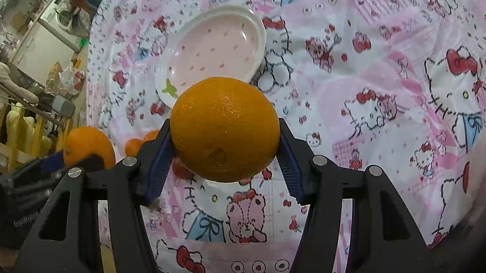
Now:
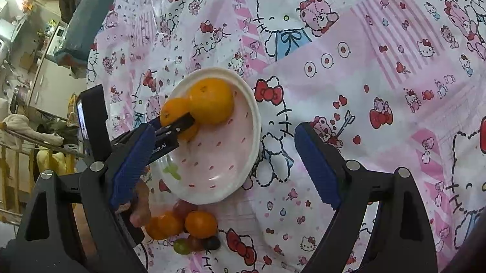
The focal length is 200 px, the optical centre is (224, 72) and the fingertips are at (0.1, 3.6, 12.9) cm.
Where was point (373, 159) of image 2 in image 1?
[358, 75]
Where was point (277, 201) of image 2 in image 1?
[279, 101]
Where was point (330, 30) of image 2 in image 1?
out of view
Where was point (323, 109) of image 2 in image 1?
[317, 33]
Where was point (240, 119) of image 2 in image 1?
[245, 44]
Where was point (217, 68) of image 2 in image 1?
[232, 6]
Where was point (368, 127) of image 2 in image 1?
[352, 50]
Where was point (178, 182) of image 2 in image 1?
[175, 101]
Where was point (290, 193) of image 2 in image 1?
[291, 93]
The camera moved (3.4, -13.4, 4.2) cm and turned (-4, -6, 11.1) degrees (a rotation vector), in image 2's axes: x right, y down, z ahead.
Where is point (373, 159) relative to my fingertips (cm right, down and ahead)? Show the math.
Same point in image 1: (358, 75)
Lens distortion: too large to triangulate
Depth by eye ≈ 14.4 cm
Right of the camera ≈ 14.8 cm
Down from the camera ≈ 8.7 cm
Offset = (right, down, depth) − fingertips = (14.8, 8.7, 14.4) − (0.1, 3.6, 12.9) = (14.7, 5.1, 1.5) cm
If I closed now, would that point be between the fingertips? no
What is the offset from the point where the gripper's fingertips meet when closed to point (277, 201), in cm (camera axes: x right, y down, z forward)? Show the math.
Same point in image 1: (279, 101)
Lens distortion: too large to triangulate
Depth by eye ≈ 17.6 cm
Right of the camera ≈ 5.6 cm
Down from the camera ≈ 13.8 cm
Offset = (right, down, depth) − fingertips = (5.6, 13.8, 17.6) − (0.1, 3.6, 12.9) = (5.5, 10.2, 4.7) cm
If I closed now, would that point be between the fingertips? no
